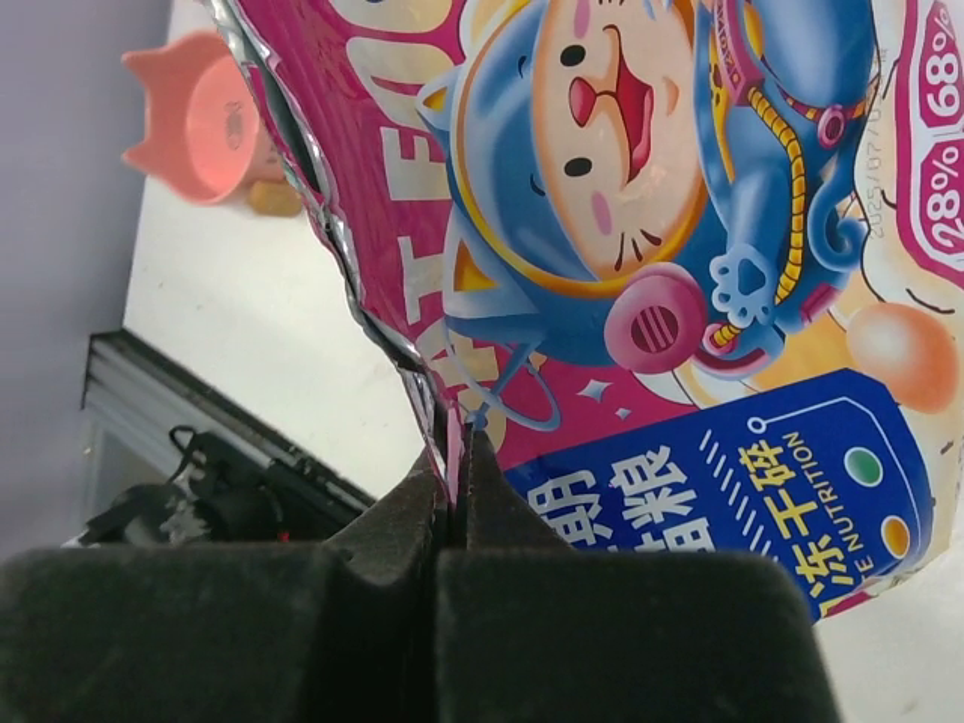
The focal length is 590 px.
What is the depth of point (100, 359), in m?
0.639
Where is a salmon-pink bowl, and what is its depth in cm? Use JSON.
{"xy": [205, 143], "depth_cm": 48.8}
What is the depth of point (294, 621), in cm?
3.4
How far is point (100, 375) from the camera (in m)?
0.644
